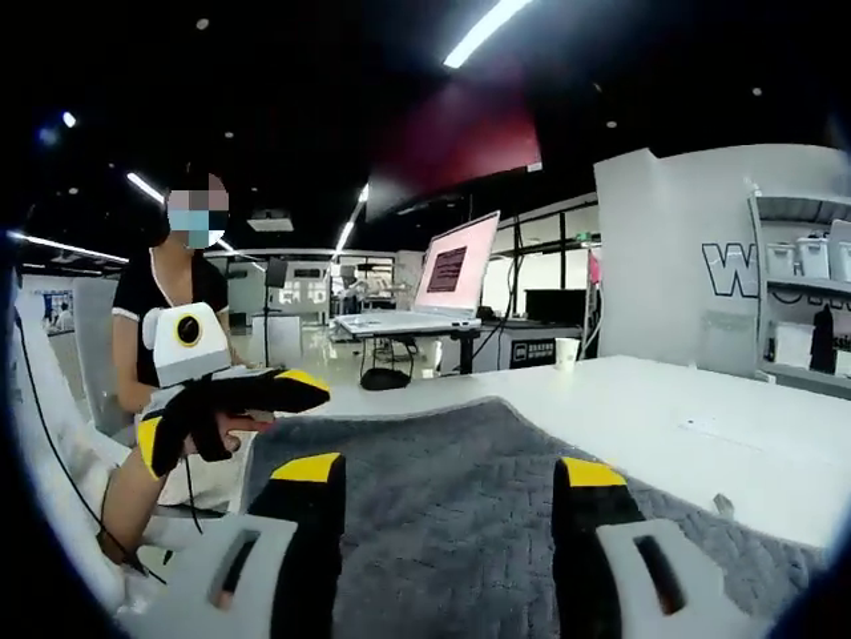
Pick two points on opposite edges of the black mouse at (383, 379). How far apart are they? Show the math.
Actual span ≈ 9.5 cm
Edge pixels: (362, 379), (410, 379)
Span in the image = 410 − 362 = 48 px
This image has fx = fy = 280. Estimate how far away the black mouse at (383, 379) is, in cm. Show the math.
Distance from the camera = focal length × actual span / span in the image = 280 × 9.5 / 48 = 55.4 cm
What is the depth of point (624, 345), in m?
2.230
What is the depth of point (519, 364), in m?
2.233
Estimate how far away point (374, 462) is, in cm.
25.1
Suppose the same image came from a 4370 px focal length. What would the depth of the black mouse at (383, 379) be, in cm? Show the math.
Distance from the camera = focal length × actual span / span in the image = 4370 × 9.5 / 48 = 864.9 cm
